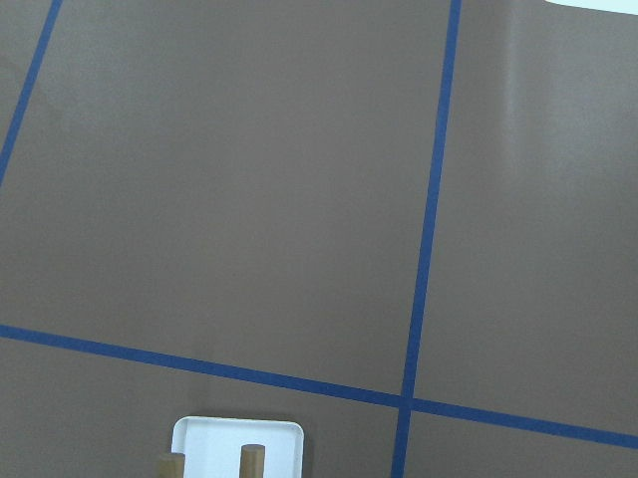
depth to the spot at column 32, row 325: 40.5cm.
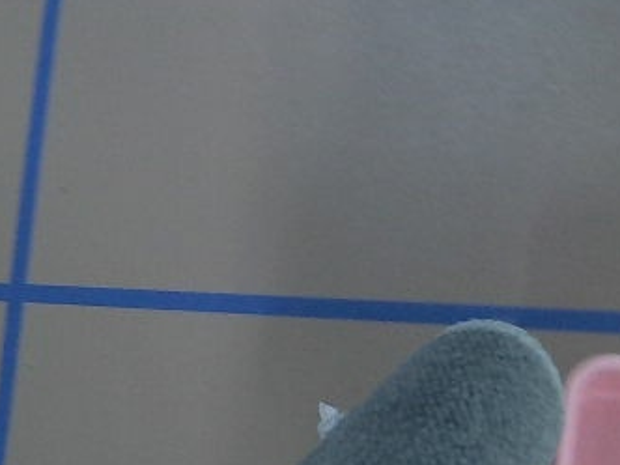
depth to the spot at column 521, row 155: 41.9cm.
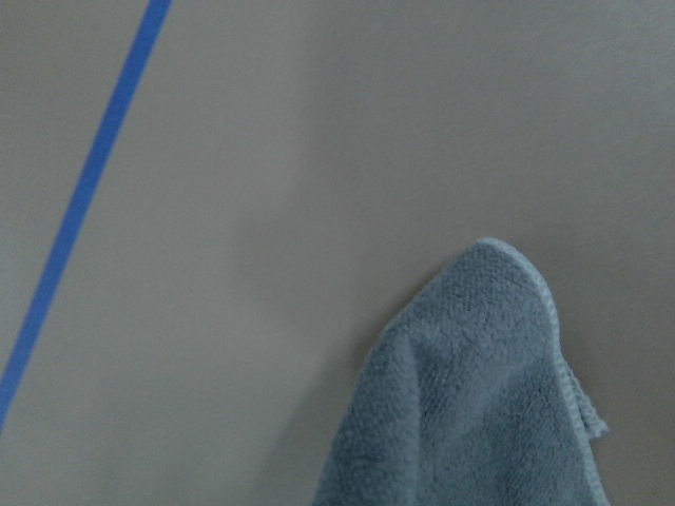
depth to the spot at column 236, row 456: 22.1cm.
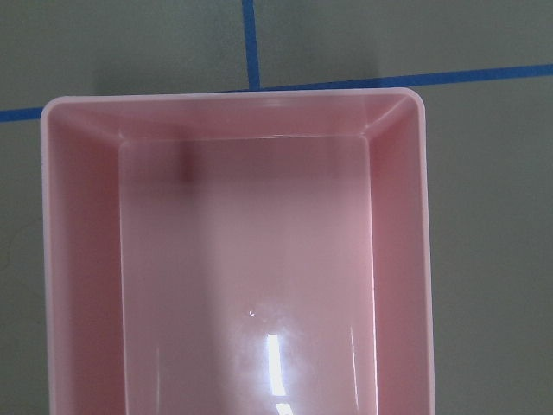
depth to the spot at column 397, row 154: 29.7cm.
